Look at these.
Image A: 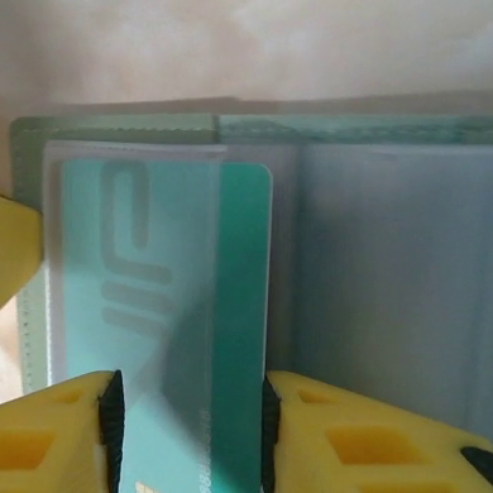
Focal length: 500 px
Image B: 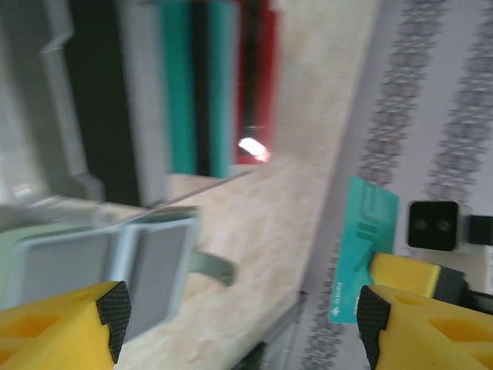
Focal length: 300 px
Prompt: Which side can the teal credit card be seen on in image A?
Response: left

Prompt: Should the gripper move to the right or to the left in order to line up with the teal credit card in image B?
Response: right

